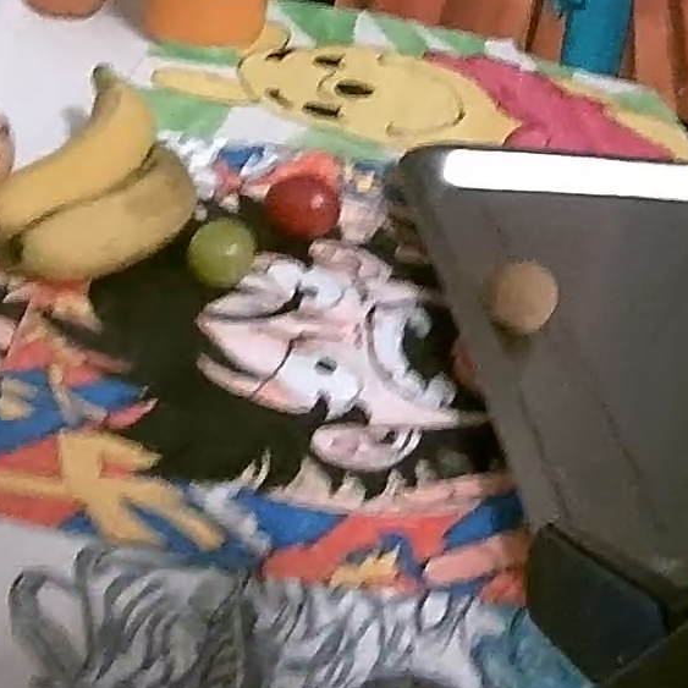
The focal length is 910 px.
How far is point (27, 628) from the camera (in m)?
0.205
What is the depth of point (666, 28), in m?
0.834
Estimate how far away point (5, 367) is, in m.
0.290
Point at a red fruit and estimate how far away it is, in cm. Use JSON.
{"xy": [306, 204], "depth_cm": 37.9}
